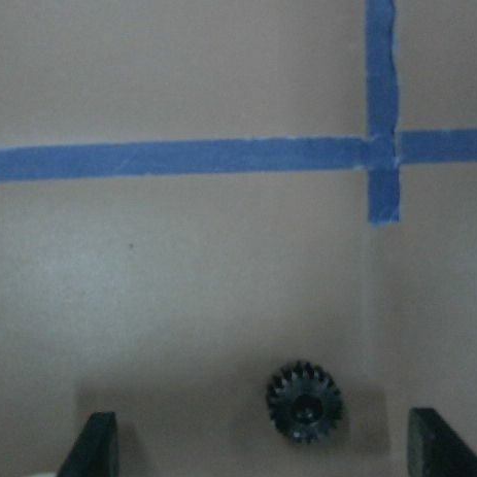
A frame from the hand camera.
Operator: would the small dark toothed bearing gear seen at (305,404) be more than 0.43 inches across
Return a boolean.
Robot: True
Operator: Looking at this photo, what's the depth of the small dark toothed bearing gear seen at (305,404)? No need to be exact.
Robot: 6 inches.
